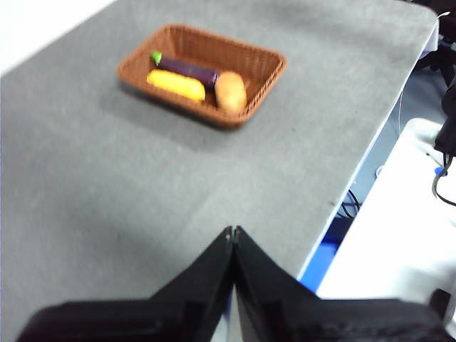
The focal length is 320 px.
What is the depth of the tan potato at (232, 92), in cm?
60.7
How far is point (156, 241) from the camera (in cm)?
48.0
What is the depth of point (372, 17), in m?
0.76
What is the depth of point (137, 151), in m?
0.58
